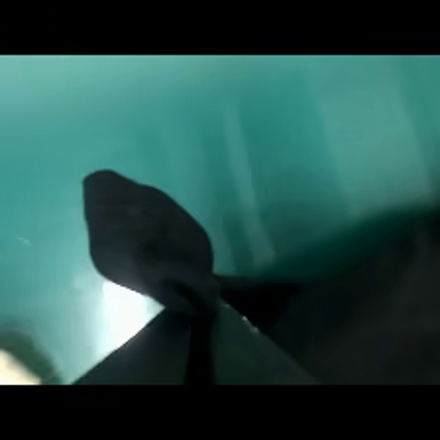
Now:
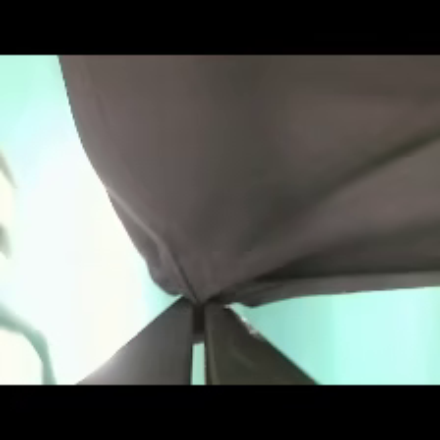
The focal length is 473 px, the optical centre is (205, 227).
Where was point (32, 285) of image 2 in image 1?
out of view
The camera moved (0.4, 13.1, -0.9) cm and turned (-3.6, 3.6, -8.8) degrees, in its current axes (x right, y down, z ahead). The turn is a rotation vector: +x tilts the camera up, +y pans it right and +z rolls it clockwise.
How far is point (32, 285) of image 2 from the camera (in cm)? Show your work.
In image 1: out of view, so can't triangulate
Estimated depth ≈ 38.7 cm
